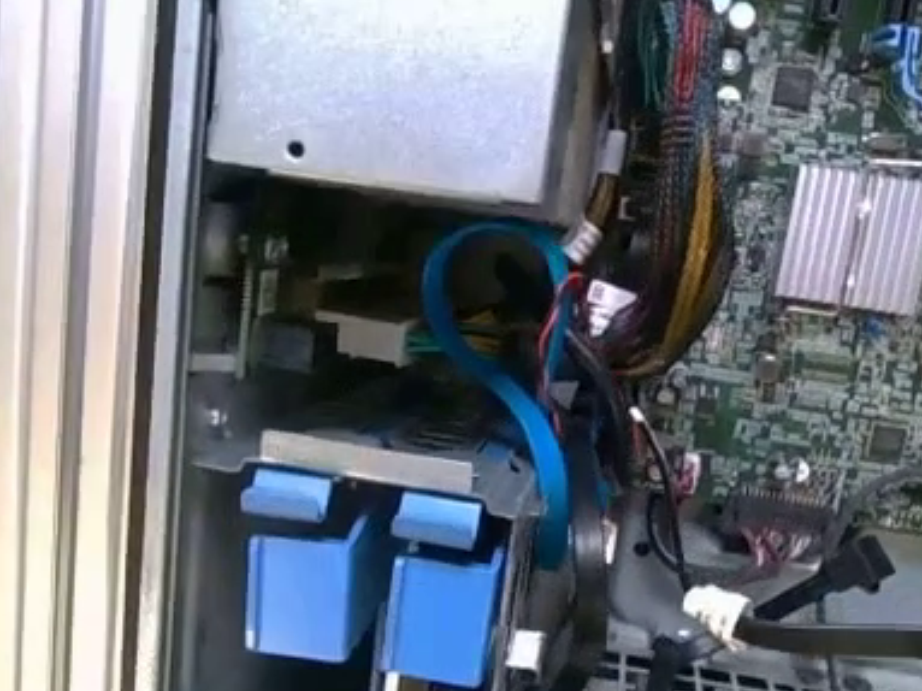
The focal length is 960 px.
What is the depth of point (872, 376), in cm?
30.6
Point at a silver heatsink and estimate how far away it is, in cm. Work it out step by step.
Pixel: (860, 222)
Edges: (848, 306), (870, 168)
Apparent size = √((870 - 848)² + (306 - 168)²) = 140 px
True size ≈ 4.2 cm
Depth = focal length · true size / apparent size = 960 · 4.2 / 140 = 28.8 cm
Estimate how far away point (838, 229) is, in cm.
29.2
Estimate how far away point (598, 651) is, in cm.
22.8
